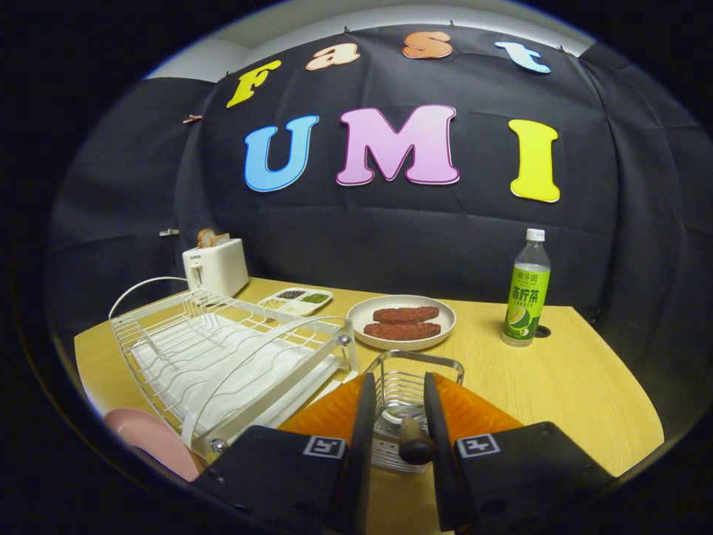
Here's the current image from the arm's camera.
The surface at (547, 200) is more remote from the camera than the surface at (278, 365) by 17 centimeters.
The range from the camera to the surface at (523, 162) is 48 centimeters.
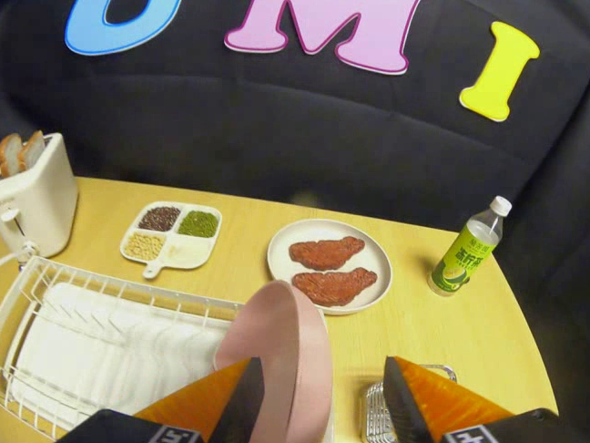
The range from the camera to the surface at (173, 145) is 55 centimeters.
